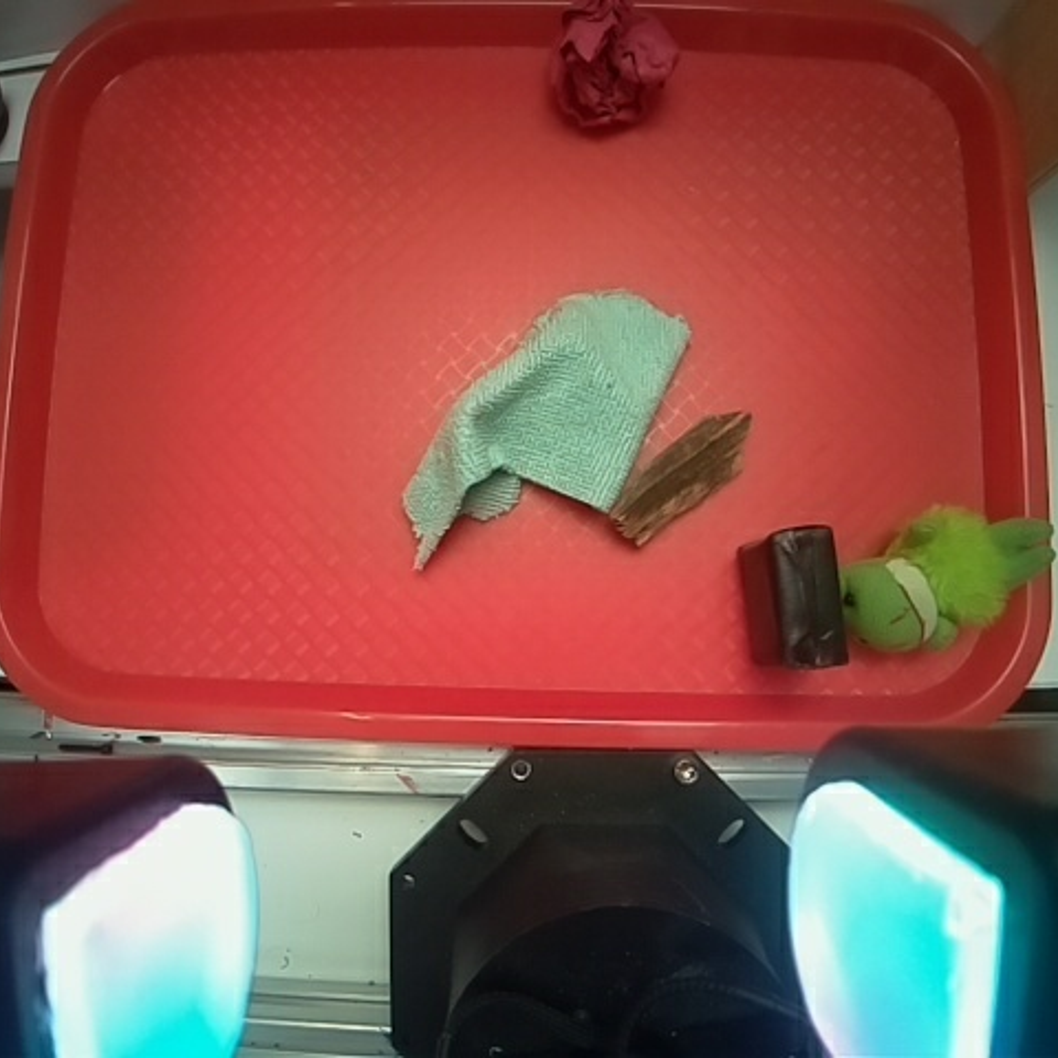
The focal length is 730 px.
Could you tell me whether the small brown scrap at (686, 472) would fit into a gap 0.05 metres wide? yes
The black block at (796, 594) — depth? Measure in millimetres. 254 millimetres
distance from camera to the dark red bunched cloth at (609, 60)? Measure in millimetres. 292 millimetres
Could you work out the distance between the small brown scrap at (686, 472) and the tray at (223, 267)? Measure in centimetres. 21.2 centimetres
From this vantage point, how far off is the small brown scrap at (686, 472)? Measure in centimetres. 28.6 centimetres
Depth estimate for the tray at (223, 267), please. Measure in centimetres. 30.4 centimetres
